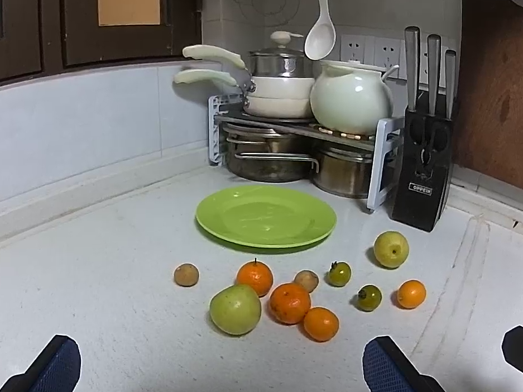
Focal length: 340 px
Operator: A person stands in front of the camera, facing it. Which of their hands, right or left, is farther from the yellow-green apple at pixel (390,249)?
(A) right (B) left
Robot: A
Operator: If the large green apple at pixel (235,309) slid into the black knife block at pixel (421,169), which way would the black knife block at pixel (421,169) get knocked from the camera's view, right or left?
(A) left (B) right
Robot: B
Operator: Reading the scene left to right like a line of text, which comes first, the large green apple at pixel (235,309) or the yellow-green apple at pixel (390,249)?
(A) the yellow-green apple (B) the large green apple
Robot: B
